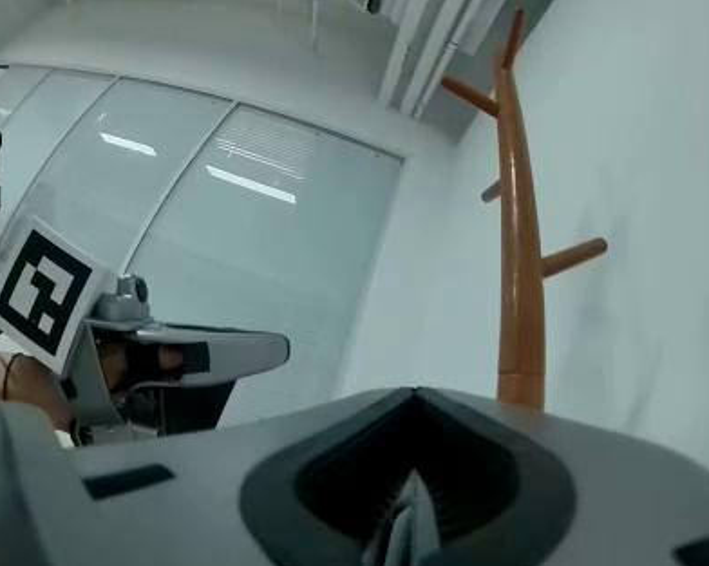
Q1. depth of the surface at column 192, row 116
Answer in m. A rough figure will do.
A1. It's 1.25 metres away.

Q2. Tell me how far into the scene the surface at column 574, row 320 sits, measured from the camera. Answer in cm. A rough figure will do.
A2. Approximately 34 centimetres.

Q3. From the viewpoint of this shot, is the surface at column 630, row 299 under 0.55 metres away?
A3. yes

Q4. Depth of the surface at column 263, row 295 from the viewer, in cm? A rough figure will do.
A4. The camera is 108 centimetres from the surface at column 263, row 295.

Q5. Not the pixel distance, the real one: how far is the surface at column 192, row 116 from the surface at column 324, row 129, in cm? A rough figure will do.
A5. roughly 72 centimetres

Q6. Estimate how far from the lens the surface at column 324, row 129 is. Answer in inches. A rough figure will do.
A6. Looks like 52 inches.

